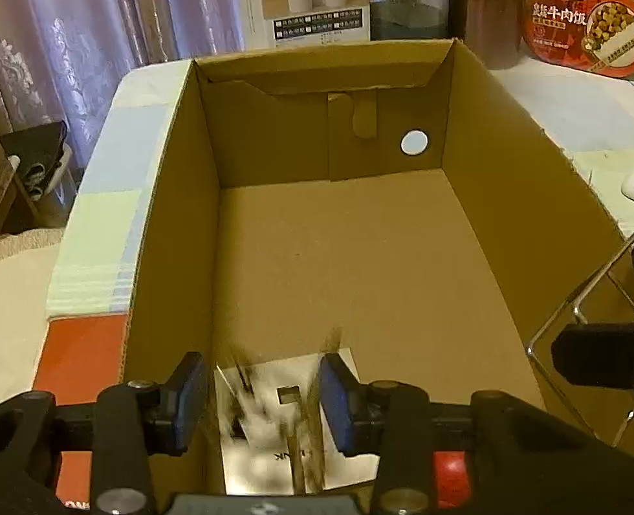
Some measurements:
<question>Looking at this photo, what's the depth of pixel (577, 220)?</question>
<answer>The camera is 8.7 in from pixel (577, 220).</answer>
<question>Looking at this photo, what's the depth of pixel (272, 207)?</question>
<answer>The camera is 15.7 in from pixel (272, 207).</answer>
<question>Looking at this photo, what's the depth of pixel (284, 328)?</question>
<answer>The camera is 12.4 in from pixel (284, 328).</answer>
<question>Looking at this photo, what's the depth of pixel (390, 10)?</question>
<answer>The camera is 20.5 in from pixel (390, 10).</answer>
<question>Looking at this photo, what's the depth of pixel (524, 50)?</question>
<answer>The camera is 24.6 in from pixel (524, 50).</answer>
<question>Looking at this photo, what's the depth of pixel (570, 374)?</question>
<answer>The camera is 4.8 in from pixel (570, 374).</answer>
